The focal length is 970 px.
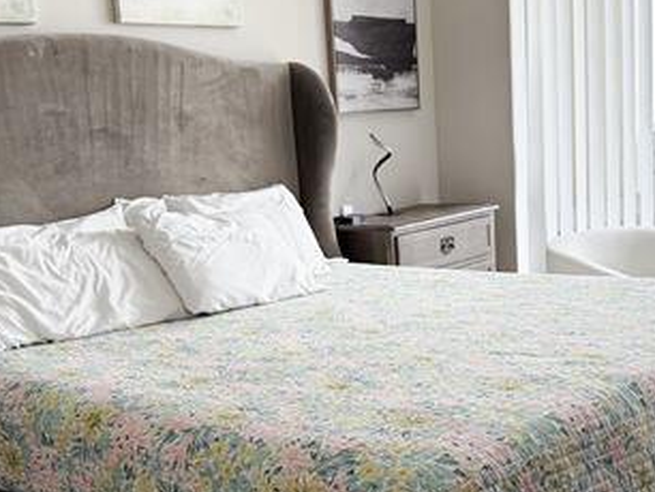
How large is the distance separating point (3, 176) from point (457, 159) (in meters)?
2.42

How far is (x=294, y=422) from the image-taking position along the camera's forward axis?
1.74 meters

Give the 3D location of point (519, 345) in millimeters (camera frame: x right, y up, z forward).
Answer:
(438, -229, 2218)

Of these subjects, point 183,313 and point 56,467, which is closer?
point 56,467

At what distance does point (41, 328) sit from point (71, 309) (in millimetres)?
114

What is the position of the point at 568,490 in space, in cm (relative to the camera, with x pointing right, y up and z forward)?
(41, -42, 163)

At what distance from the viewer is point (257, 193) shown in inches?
140

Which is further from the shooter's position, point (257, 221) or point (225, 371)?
point (257, 221)

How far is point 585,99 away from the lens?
175 inches

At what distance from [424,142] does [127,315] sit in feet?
7.66

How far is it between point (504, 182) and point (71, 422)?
305 cm

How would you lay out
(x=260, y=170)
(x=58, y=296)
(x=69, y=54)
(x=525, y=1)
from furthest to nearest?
(x=525, y=1), (x=260, y=170), (x=69, y=54), (x=58, y=296)

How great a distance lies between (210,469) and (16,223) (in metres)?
1.60

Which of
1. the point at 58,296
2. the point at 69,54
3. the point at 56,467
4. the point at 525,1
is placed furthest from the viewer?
the point at 525,1

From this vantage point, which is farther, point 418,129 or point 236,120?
point 418,129

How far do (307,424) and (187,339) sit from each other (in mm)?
915

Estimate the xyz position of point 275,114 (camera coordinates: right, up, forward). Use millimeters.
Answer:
(-209, 514, 3873)

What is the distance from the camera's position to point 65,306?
269 centimetres

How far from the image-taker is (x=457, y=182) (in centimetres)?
480

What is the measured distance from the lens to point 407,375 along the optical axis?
2.03 m

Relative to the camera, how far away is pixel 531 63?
458cm

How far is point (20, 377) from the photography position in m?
2.26

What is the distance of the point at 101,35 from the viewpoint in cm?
333
